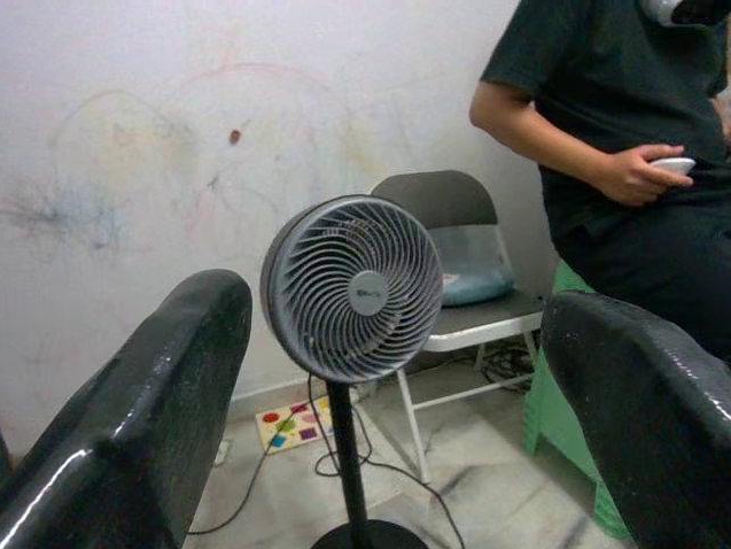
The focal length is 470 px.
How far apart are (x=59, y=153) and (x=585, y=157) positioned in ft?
3.791

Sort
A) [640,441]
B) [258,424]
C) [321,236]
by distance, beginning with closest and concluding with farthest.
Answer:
1. [640,441]
2. [321,236]
3. [258,424]

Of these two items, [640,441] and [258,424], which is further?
[258,424]

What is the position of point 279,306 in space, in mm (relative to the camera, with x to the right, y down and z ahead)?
(-109, 40, 590)

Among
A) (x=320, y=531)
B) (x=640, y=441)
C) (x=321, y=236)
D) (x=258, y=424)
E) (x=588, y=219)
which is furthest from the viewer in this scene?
(x=258, y=424)

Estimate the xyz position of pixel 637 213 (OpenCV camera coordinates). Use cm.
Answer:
(48.7, -11.0, 83.2)

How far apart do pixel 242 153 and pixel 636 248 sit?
0.956 metres

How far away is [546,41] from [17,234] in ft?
4.042

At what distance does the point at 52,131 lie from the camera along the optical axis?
1.085m

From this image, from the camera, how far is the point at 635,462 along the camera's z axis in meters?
0.071

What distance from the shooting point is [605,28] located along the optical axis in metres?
0.816

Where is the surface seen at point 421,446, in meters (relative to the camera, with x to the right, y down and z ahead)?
(0.139, 0.426, 1.156)

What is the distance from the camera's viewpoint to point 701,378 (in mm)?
63

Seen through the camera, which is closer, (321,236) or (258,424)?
(321,236)

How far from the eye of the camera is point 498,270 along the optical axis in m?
1.231

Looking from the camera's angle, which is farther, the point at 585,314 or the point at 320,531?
the point at 320,531

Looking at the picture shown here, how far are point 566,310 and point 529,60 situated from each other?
0.881m

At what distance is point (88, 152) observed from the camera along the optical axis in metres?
1.123

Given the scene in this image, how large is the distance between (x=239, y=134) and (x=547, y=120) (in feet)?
2.509

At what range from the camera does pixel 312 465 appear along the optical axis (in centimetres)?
123.6

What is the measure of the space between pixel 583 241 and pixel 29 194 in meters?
1.238

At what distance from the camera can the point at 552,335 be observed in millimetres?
100

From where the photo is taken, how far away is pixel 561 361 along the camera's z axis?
0.316 ft
